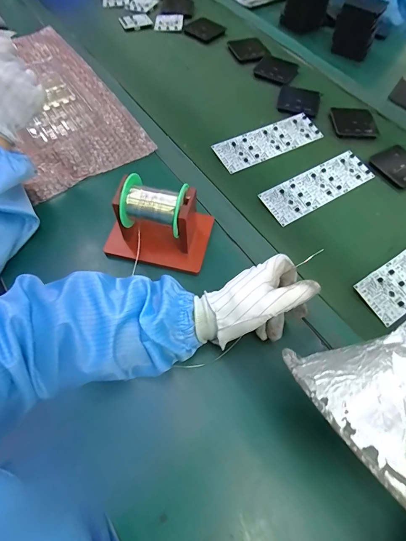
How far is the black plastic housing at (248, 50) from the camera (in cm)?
74.0
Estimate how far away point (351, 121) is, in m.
0.614
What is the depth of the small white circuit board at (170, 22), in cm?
79.0
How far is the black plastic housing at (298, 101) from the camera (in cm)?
64.8
